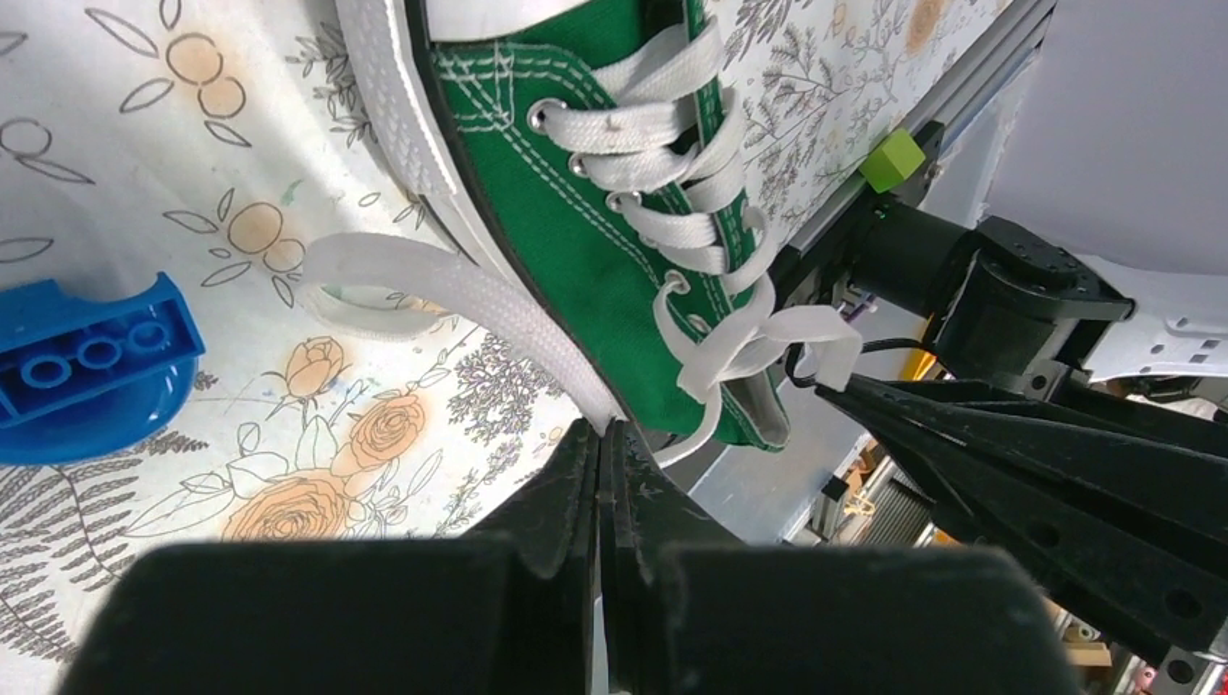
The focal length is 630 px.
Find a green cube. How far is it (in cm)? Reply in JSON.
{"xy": [892, 162], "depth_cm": 38.5}
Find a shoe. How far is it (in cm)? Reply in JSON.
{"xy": [561, 122], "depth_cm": 13.7}
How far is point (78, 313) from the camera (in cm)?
11.1
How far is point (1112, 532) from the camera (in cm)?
17.6
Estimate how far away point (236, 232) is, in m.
0.14
